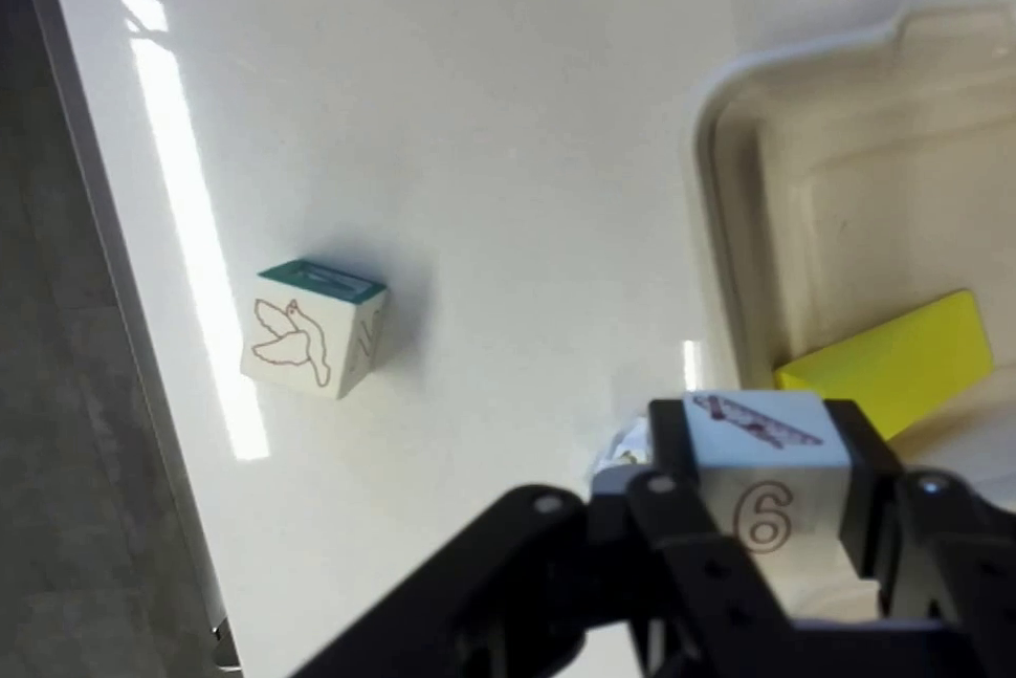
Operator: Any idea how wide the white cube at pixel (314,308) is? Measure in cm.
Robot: roughly 3.8 centimeters
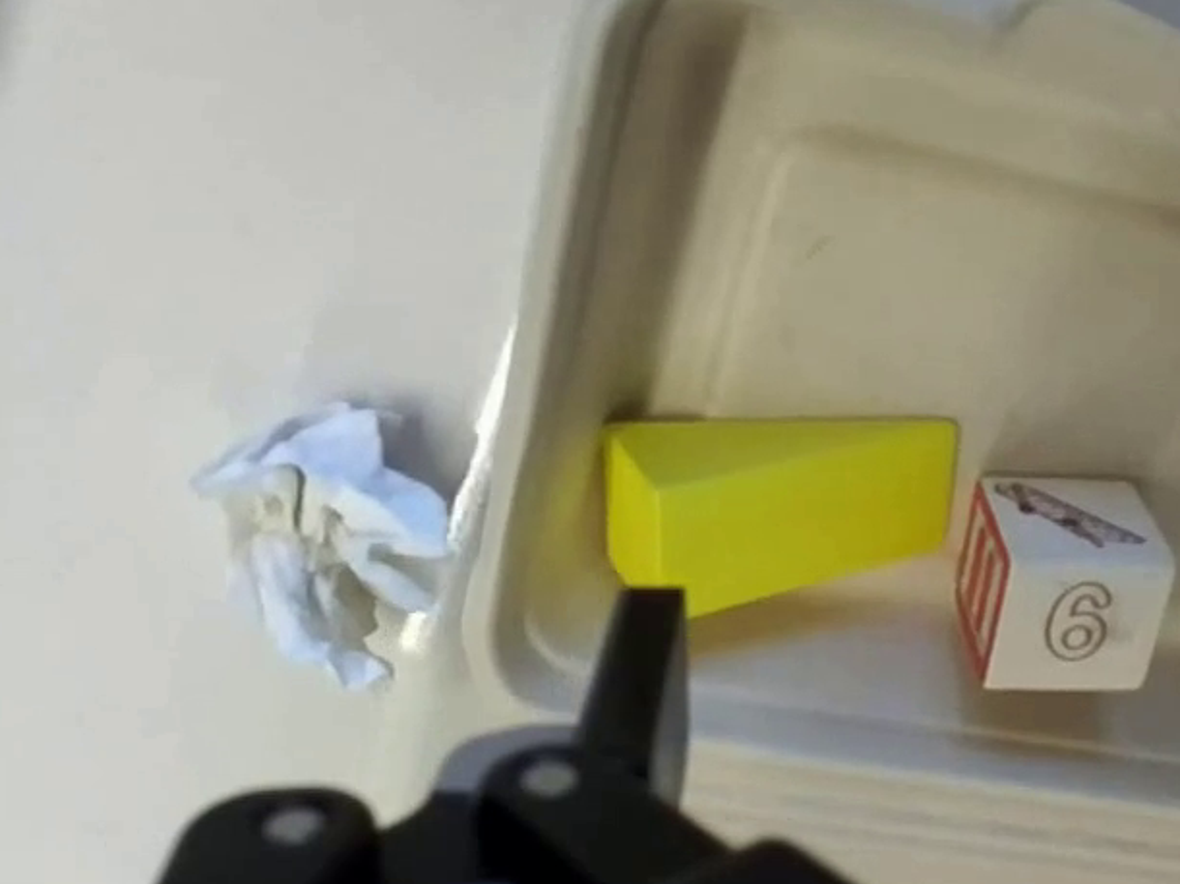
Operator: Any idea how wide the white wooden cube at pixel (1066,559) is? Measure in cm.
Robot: roughly 4.0 centimeters
